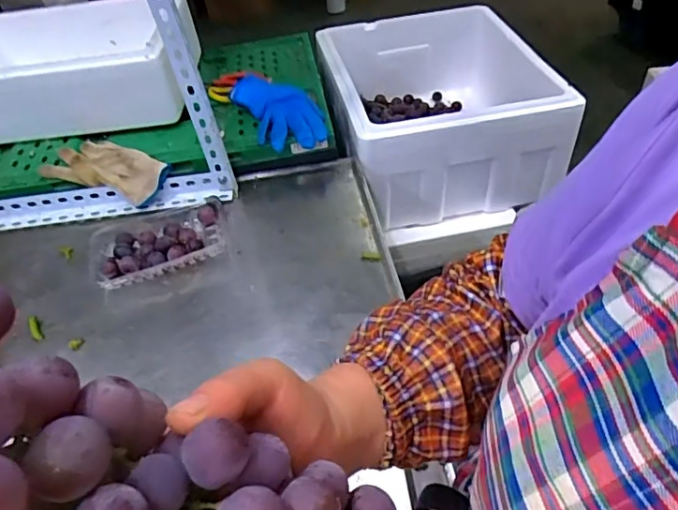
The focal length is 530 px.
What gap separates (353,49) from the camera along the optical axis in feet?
3.514

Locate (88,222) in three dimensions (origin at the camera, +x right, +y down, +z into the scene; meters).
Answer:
(-0.377, -0.049, 0.795)

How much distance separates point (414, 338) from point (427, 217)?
632mm

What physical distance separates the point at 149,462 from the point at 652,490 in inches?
6.60

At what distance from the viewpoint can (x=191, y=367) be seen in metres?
0.601

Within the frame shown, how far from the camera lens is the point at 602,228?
0.222m

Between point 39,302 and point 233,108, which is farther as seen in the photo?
point 233,108

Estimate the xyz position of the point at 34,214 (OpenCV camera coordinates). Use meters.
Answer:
(-0.461, -0.062, 0.797)

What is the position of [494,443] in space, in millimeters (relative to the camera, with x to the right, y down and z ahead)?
(71, 86, 241)

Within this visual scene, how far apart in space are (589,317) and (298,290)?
47.6 centimetres

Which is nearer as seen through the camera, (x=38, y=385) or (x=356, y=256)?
(x=38, y=385)

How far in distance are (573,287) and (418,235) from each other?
2.260 ft

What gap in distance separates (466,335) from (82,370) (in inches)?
18.36

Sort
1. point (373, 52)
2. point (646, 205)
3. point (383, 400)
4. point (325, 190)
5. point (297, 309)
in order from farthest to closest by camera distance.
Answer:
point (373, 52), point (325, 190), point (297, 309), point (383, 400), point (646, 205)

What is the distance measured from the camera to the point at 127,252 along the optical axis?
70.7 cm

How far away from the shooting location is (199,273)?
2.296 ft

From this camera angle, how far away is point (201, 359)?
606mm

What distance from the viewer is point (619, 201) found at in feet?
0.709

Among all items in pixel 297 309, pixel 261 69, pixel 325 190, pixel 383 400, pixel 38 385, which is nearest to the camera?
pixel 38 385

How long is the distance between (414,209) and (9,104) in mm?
676

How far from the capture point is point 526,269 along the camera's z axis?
31.4cm

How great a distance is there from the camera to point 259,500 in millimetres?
179
